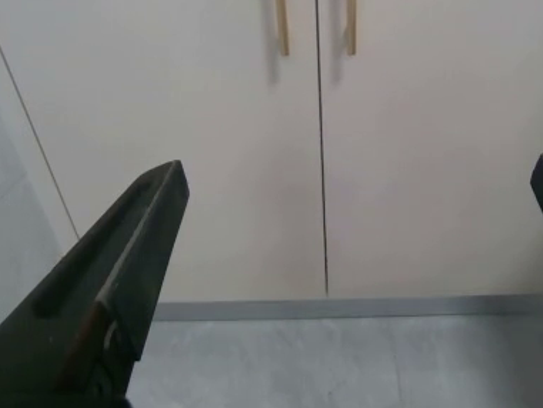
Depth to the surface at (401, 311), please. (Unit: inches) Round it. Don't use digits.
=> thirty-five inches
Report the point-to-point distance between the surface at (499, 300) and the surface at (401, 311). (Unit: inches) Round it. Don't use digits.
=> seven inches
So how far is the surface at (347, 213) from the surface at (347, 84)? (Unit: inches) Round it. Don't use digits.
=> eight inches
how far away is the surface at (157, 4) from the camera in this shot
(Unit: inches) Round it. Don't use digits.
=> twenty-one inches
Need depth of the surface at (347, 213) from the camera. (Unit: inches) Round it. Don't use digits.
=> twenty-seven inches
